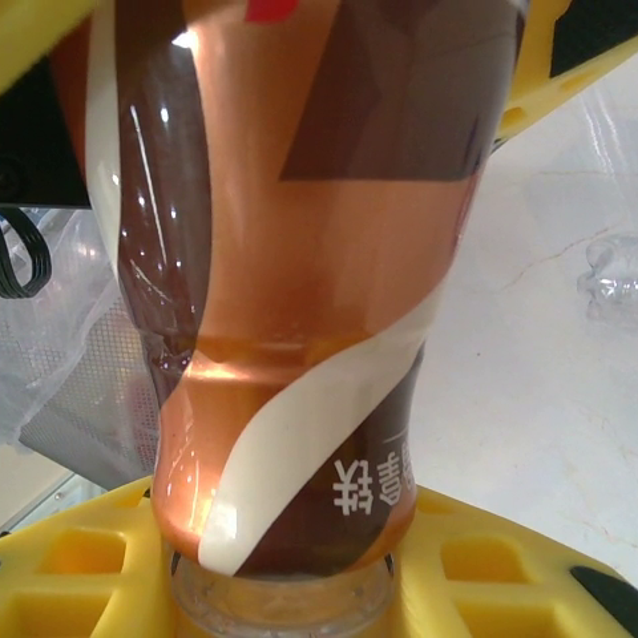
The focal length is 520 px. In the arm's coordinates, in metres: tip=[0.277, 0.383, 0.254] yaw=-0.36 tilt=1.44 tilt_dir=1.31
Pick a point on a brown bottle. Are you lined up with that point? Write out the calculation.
Brown bottle: pixel (282, 152)
Spot straight below the gripper: (282, 505)
Error right in the image ≈ 0.037 m
Error up in the image ≈ -0.008 m (as if seen from straight overhead; perspective puts the point's pixel above the landing spot)
Image right, in the arm's axes = (cos(yaw), sin(yaw)) = (cos(-0.36), sin(-0.36)) = (0.936, -0.352)
Image up, in the arm's axes = (-sin(yaw), cos(yaw)) = (0.352, 0.936)
Move = error right · image right + error up · image up = 0.037 · (0.936, -0.352) + (-0.008) · (0.352, 0.936) = (0.032, -0.021) m
Goal = tip + move = (0.277, 0.383) + (0.032, -0.021) = (0.309, 0.362) m
Distance to move = √(0.032² + (-0.021)²) = 0.038 m
Lined up (within 0.02 m)? 0.038 ≥ 0.02, so no
